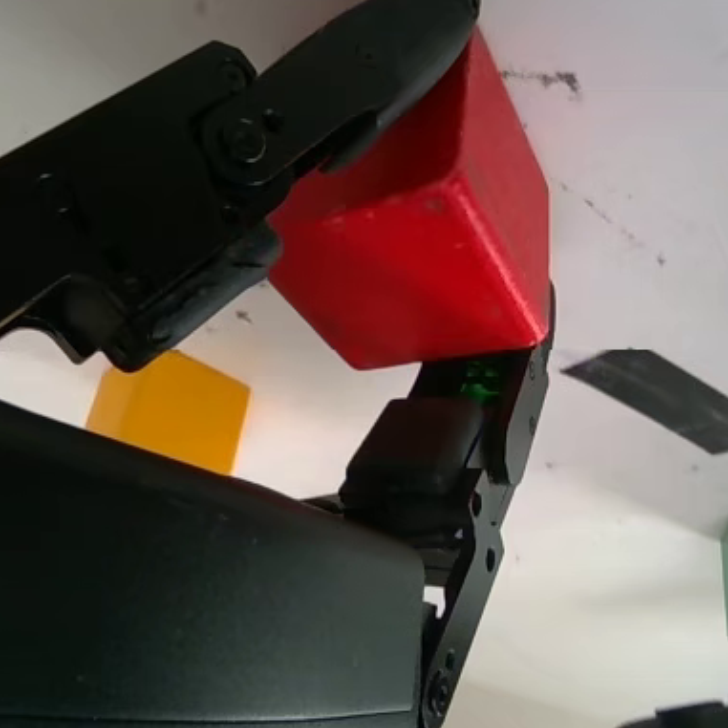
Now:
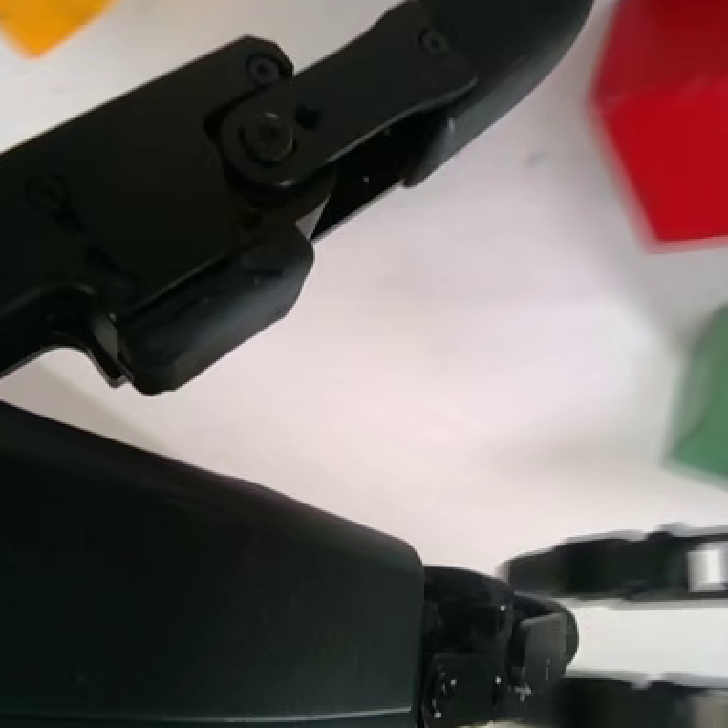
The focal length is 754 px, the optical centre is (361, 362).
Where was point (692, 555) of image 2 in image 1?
out of view
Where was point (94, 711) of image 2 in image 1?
on the gripper
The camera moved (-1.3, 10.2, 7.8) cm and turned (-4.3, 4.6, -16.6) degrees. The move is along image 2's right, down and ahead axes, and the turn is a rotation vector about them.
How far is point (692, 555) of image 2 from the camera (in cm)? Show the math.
Match in image 1: out of view, so can't triangulate
Depth by eye: about 29.4 cm
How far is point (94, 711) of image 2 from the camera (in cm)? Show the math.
Match in image 1: it moves with the camera, so can't triangulate
Depth by eye: about 5.9 cm
